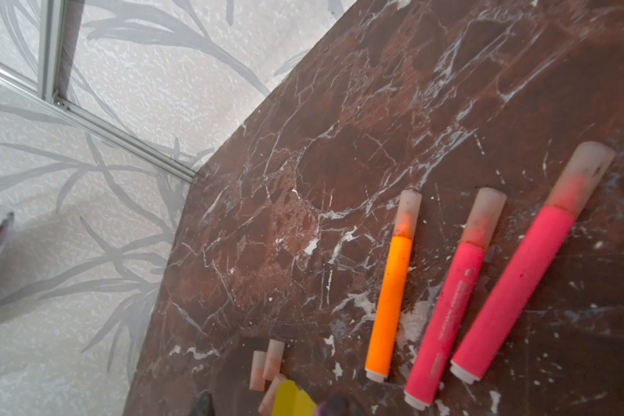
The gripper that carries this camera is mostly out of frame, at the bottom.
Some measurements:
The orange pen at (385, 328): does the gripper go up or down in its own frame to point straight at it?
In the gripper's frame, pointing straight at the orange pen at (385, 328) requires the gripper to move down.
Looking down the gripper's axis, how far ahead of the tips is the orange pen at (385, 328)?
Ignoring sideways offset, the orange pen at (385, 328) is ahead of the fingertips along the gripper's pointing direction by 10 centimetres.
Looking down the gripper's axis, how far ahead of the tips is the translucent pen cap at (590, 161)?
Ignoring sideways offset, the translucent pen cap at (590, 161) is ahead of the fingertips along the gripper's pointing direction by 9 centimetres.
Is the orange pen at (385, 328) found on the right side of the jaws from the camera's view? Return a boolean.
true
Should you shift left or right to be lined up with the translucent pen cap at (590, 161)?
Horizontally, the translucent pen cap at (590, 161) is offset from the gripper to the right.
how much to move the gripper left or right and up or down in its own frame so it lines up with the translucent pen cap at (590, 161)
To line the gripper up with the translucent pen cap at (590, 161) in its own frame, it should move 16 centimetres right and 5 centimetres up.
